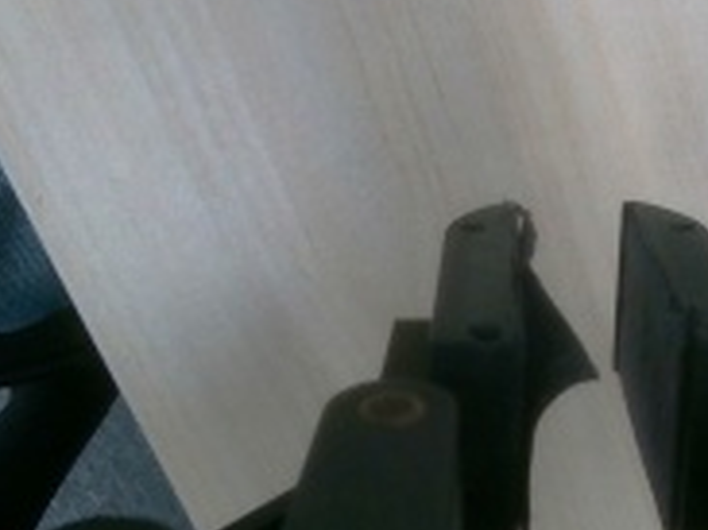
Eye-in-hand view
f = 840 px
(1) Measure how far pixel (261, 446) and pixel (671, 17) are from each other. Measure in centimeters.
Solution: 12
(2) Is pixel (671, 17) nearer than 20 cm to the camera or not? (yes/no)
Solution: Yes
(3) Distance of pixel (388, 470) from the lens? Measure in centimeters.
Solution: 7
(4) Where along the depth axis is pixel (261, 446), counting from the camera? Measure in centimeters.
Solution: 19
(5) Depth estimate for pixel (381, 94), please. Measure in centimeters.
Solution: 15
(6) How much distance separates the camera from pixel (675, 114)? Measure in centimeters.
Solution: 14
